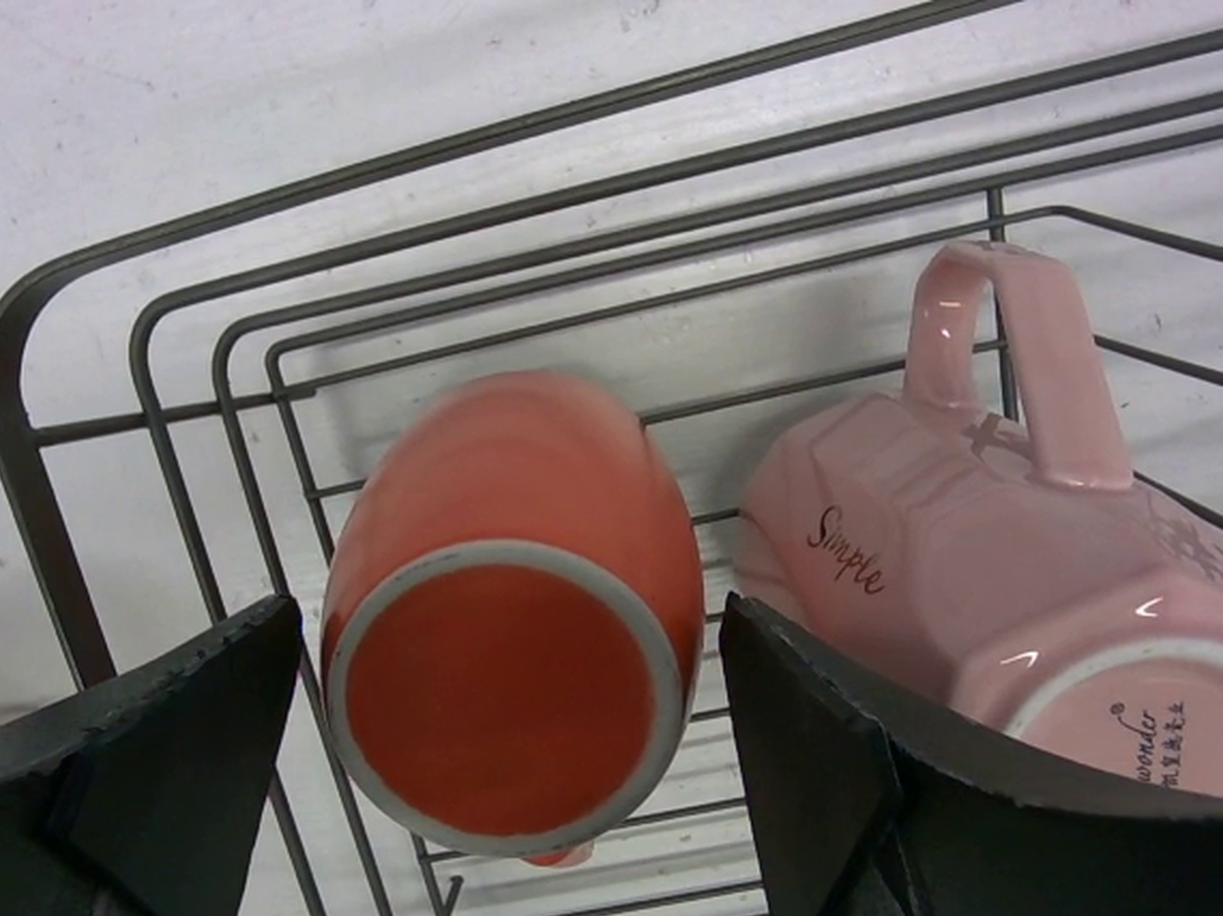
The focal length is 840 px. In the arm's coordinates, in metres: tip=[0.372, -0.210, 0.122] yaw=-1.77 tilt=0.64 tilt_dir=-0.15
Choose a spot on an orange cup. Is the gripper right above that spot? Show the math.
Orange cup: at (516, 606)
Going straight down, the gripper lands at: (503, 659)
Error right in the picture ~ 0.003 m
Error up in the picture ~ 0.015 m
Picture right, in the arm's axes = (cos(yaw), sin(yaw)) = (cos(-1.77), sin(-1.77)) = (-0.198, -0.980)
Picture up, in the arm's axes = (-sin(yaw), cos(yaw)) = (0.980, -0.198)
Move = error right * picture right + error up * picture up = 0.003 * (-0.198, -0.980) + 0.015 * (0.980, -0.198) = (0.014, -0.006) m
Goal = tip + move = (0.372, -0.210) + (0.014, -0.006) = (0.386, -0.216) m
Distance to move = sqrt(0.014**2 + (-0.006)**2) = 0.015 m
Lined up (within 0.02 m)? 0.015 < 0.02, so yes
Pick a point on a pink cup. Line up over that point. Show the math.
Pink cup: at (992, 558)
Going straight down, the gripper lands at: (503, 659)
Error right in the picture ~ 0.080 m
Error up in the picture ~ 0.022 m
Picture right, in the arm's axes = (cos(yaw), sin(yaw)) = (cos(-1.77), sin(-1.77)) = (-0.198, -0.980)
Picture up, in the arm's axes = (-sin(yaw), cos(yaw)) = (0.980, -0.198)
Move = error right * picture right + error up * picture up = 0.080 * (-0.198, -0.980) + 0.022 * (0.980, -0.198) = (0.006, -0.083) m
Goal = tip + move = (0.372, -0.210) + (0.006, -0.083) = (0.378, -0.293) m
Distance to move = sqrt(0.006**2 + (-0.083)**2) = 0.083 m
Already lined up (within 0.02 m)? 0.083 >= 0.02, so no
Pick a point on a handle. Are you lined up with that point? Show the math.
Handle: at (1073, 419)
Going straight down, the gripper lands at: (503, 659)
Error right in the picture ~ 0.100 m
Error up in the picture ~ 0.044 m
Picture right, in the arm's axes = (cos(yaw), sin(yaw)) = (cos(-1.77), sin(-1.77)) = (-0.198, -0.980)
Picture up, in the arm's axes = (-sin(yaw), cos(yaw)) = (0.980, -0.198)
Move = error right * picture right + error up * picture up = 0.100 * (-0.198, -0.980) + 0.044 * (0.980, -0.198) = (0.023, -0.107) m
Goal = tip + move = (0.372, -0.210) + (0.023, -0.107) = (0.395, -0.317) m
Distance to move = sqrt(0.023**2 + (-0.107)**2) = 0.109 m
Lined up (within 0.02 m)? 0.109 >= 0.02, so no
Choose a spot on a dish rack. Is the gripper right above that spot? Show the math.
Dish rack: at (988, 172)
Going straight down, the gripper lands at: (503, 659)
Error right in the picture ~ 0.128 m
Error up in the picture ~ 0.105 m
Picture right, in the arm's axes = (cos(yaw), sin(yaw)) = (cos(-1.77), sin(-1.77)) = (-0.198, -0.980)
Picture up, in the arm's axes = (-sin(yaw), cos(yaw)) = (0.980, -0.198)
Move = error right * picture right + error up * picture up = 0.128 * (-0.198, -0.980) + 0.105 * (0.980, -0.198) = (0.078, -0.146) m
Goal = tip + move = (0.372, -0.210) + (0.078, -0.146) = (0.450, -0.356) m
Distance to move = sqrt(0.078**2 + (-0.146)**2) = 0.166 m
Lined up (within 0.02 m)? 0.166 >= 0.02, so no
